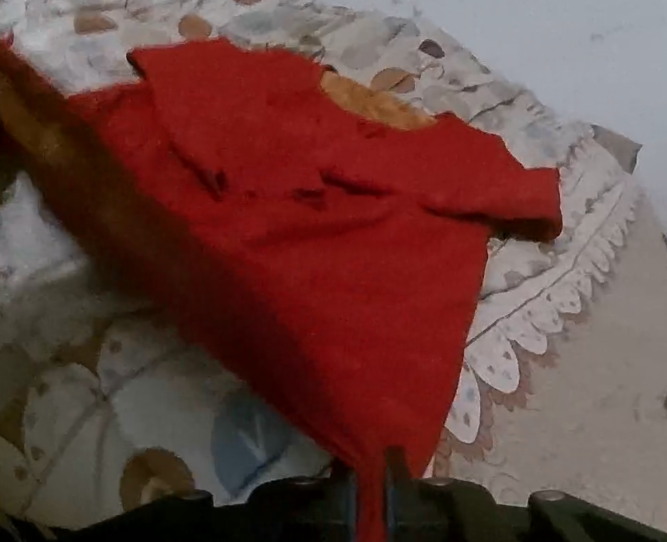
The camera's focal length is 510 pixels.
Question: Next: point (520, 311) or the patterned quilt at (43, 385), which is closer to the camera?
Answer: patterned quilt at (43, 385)

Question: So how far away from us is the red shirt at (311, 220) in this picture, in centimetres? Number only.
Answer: 31.8

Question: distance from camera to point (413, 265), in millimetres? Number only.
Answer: 310

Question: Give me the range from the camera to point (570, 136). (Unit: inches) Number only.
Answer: 29.4

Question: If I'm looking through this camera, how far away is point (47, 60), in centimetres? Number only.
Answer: 47.4

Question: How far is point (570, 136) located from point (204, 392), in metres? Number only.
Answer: 0.749

